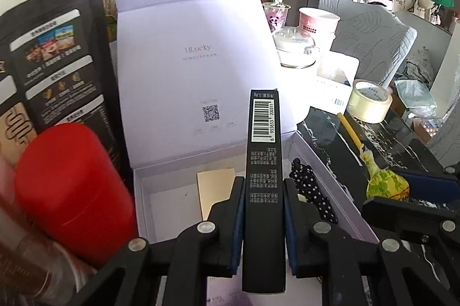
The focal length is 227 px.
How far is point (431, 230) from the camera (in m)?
0.074
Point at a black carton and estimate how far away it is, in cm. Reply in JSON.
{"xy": [263, 171], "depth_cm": 11.0}
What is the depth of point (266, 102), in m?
0.139
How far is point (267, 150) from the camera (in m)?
0.118
